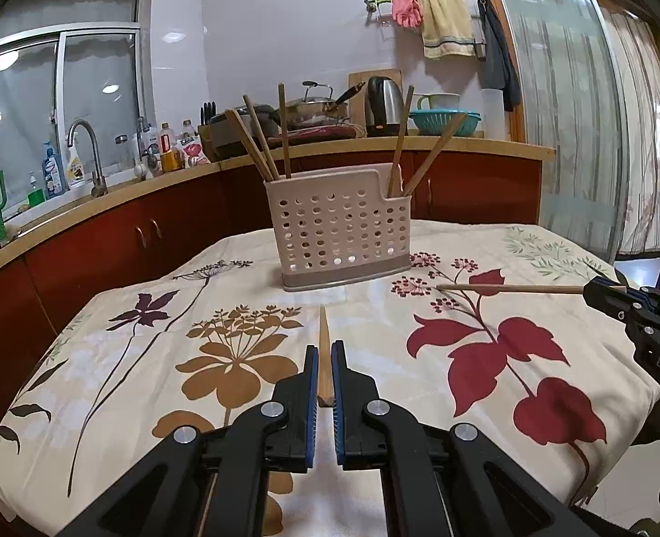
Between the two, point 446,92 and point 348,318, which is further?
point 446,92

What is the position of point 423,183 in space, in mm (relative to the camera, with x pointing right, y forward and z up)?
(264, 746, 243)

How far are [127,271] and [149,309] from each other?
0.443m

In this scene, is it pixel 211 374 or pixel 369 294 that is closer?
pixel 211 374

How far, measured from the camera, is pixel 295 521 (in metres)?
0.117

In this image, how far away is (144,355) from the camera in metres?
0.270

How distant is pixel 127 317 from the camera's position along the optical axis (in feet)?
1.162

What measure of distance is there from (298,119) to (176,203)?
561 mm

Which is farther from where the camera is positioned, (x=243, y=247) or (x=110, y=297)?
(x=243, y=247)

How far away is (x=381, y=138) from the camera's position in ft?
2.386

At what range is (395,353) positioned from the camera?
0.813ft

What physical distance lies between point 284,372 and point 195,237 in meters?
0.841

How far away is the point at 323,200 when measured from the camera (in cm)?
33.0

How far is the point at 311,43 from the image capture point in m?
1.135

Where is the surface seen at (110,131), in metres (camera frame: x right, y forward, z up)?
(-1.198, 1.065, 0.784)

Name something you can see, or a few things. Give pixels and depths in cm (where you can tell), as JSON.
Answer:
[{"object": "pink perforated utensil holder", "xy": [342, 231], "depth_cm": 35.1}, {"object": "floral cloth", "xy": [482, 351], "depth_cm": 23.1}, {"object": "faucet", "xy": [98, 179], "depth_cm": 85.8}, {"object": "wooden chopstick", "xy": [323, 342]}]

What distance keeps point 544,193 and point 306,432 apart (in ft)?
5.658

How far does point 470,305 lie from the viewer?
301 mm
